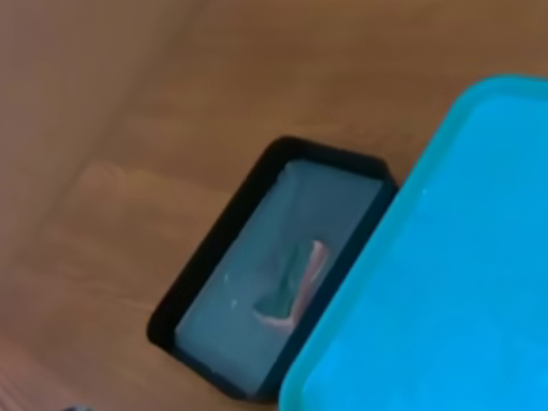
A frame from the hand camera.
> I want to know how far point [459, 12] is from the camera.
73.2 centimetres
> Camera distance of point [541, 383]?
43.5 centimetres
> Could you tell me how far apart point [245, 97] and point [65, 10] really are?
31.0 centimetres
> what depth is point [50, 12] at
97.2 centimetres
